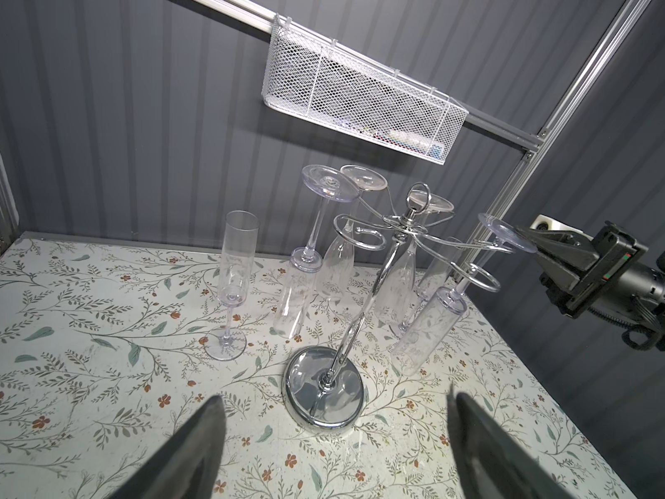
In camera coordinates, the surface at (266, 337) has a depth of 54 centimeters.
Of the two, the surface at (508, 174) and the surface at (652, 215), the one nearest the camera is the surface at (652, 215).
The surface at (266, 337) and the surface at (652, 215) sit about 85 centimeters from each other.
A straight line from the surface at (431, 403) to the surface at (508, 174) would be 68 centimeters long.
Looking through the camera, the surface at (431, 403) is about 54 centimeters away.
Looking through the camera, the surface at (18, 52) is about 43 centimeters away.
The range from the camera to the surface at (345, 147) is 66 centimeters.
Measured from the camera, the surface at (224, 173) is 62 centimeters away.
